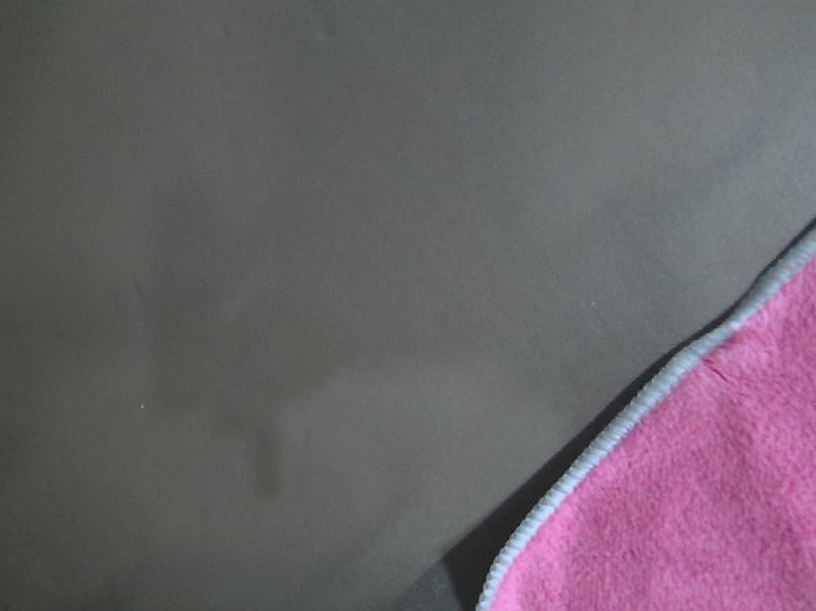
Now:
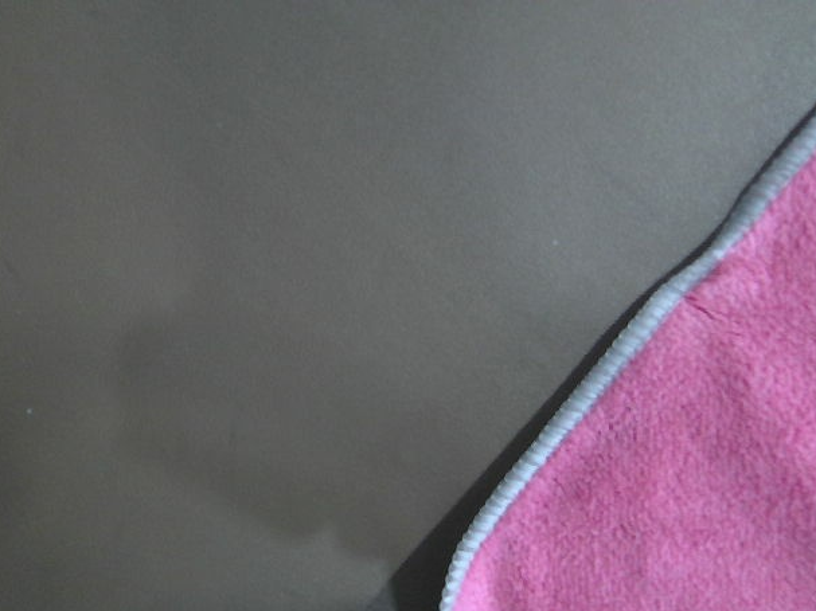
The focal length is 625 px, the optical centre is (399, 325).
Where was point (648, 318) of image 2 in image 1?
[670, 375]
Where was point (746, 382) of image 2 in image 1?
[750, 437]
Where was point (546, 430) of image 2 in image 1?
[575, 464]
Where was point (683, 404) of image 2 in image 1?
[693, 451]
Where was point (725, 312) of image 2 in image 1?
[736, 375]
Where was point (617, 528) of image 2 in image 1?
[627, 552]
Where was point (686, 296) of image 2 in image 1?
[704, 358]
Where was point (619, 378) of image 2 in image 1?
[640, 424]
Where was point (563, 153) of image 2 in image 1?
[606, 229]
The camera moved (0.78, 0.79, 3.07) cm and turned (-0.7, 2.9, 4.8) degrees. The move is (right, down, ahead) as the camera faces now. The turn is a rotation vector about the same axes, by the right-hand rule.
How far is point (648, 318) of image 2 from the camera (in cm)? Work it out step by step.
Same point in image 1: (670, 375)
Lens distortion: small
Corrected for the turn = (670, 375) rotated by (0.7, -2.9, -4.8) degrees = (636, 345)
Disparity in y = 345 − 318 = 27 px
Pixels from centre = 345 − 325 = 20 px
Depth = (focal length × move down − pixels from centre × move ahead) / disparity = (625 × 0.79 − 20 × 3.07) / 27 = (493.75 − 61.4) / 27 = 432.35 / 27 = 16.0 cm
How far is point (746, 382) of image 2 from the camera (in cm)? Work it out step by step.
Same point in image 1: (750, 437)
Lens distortion: small
Corrected for the turn = (750, 437) rotated by (0.7, -2.9, -4.8) degrees = (716, 399)
Disparity in x = 716 − 746 = -30 px
Pixels from centre = 716 − 399 = 317 px
Depth = (focal length × move right − pixels from centre × move ahead) / disparity = (625 × 0.78 − 317 × 3.07) / (-30) = (487.5 − 973.19) / (-30) = -485.69 / (-30) = 16.2 cm
